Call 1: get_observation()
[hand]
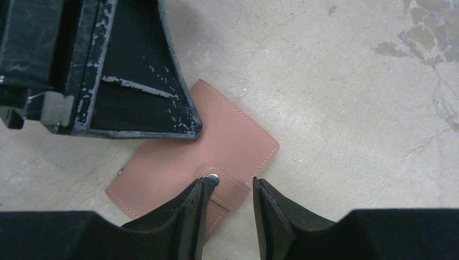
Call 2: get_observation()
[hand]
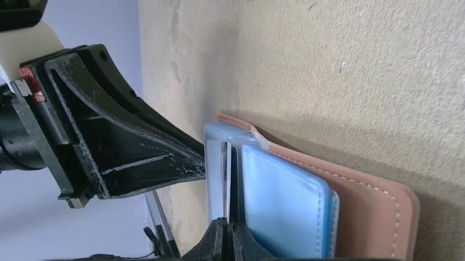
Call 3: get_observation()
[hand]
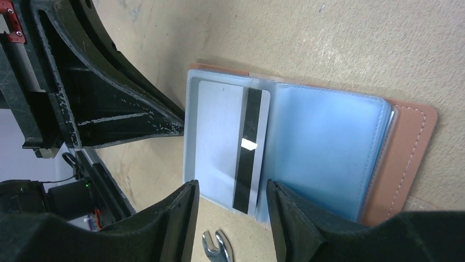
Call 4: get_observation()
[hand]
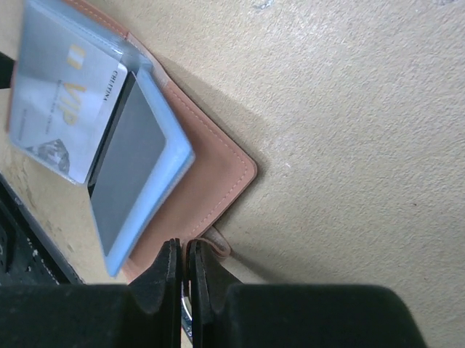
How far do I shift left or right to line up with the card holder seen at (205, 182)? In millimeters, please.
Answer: 9 mm right
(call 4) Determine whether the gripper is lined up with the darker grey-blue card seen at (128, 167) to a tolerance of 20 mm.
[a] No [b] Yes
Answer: [a]
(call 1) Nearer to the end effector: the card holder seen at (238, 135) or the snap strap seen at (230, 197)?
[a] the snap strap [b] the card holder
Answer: [a]
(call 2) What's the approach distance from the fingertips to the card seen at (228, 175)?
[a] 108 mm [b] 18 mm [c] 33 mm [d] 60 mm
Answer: [b]
